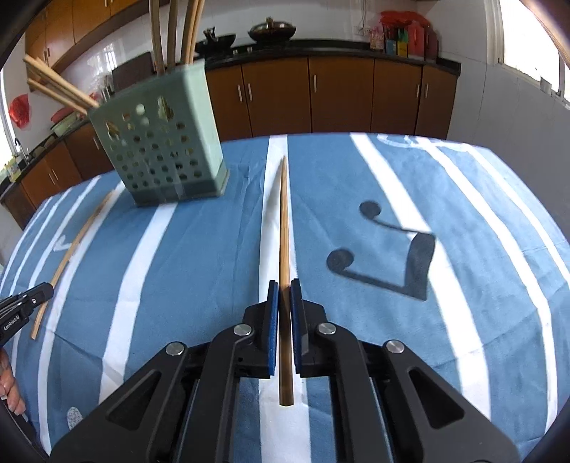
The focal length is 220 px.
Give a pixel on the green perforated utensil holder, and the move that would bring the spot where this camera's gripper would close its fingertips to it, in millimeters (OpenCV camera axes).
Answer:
(164, 150), offset (-122, -118, 57)

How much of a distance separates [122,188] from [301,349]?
1.176 ft

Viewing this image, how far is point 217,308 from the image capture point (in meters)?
0.143

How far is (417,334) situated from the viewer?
0.115 m

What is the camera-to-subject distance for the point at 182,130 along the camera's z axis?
172 mm

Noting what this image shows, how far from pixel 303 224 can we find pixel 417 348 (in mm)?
137

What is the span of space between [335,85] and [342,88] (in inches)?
2.02

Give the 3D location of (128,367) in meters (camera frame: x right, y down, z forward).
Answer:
(-0.115, 0.100, 0.108)

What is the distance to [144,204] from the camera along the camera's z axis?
0.774ft

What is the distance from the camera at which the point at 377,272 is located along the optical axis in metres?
0.153

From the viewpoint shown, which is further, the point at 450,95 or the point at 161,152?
the point at 450,95

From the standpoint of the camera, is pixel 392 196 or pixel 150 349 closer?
pixel 150 349

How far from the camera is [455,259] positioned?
5.90 inches

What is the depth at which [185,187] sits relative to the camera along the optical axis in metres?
0.223

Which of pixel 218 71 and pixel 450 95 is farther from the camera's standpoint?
pixel 450 95

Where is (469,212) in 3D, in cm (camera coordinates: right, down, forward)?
(21.4, -2.2, 18.8)

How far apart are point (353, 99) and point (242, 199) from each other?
4.255 feet

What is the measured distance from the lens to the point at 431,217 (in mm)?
187
